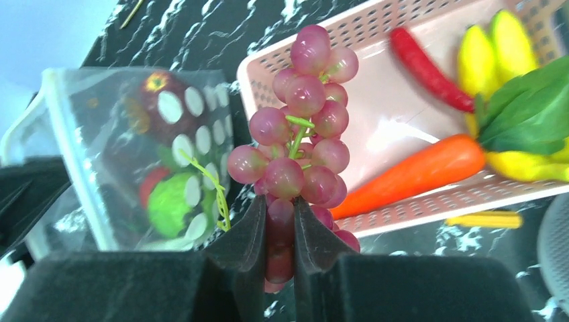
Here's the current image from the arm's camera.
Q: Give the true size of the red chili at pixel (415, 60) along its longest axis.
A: I'd put the red chili at pixel (415, 60) at 11.7 cm.
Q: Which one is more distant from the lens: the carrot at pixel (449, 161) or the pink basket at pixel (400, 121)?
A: The pink basket is the more distant one.
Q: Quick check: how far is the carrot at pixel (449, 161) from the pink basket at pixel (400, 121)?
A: Just about 7.8 cm.
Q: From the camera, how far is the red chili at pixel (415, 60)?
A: The camera is 29.9 cm from the red chili at pixel (415, 60).
